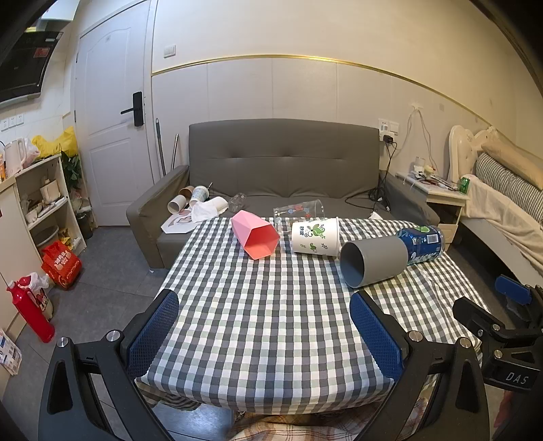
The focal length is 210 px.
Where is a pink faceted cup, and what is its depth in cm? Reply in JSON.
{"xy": [256, 234], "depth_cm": 34.9}
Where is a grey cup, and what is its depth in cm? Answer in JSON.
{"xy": [373, 261], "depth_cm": 26.2}
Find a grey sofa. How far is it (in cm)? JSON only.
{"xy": [282, 170], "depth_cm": 115.6}
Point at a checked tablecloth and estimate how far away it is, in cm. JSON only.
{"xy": [265, 322], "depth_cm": 25.0}
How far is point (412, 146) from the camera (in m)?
1.121
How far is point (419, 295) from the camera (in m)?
0.262
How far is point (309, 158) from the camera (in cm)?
112.6
